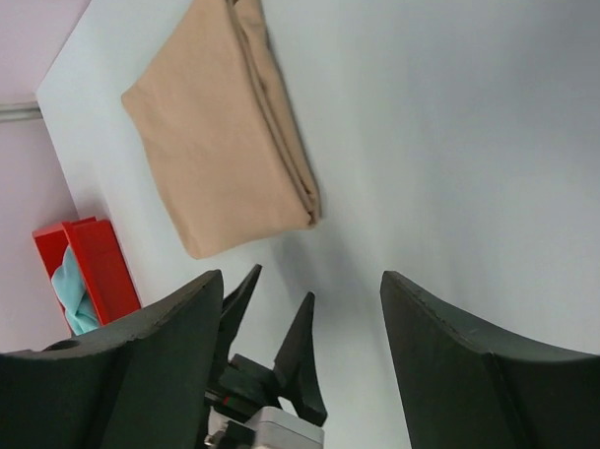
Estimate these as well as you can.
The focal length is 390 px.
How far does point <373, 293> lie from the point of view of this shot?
around 32.9 cm

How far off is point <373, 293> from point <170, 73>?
around 30.3 cm

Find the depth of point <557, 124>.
around 20.8 cm

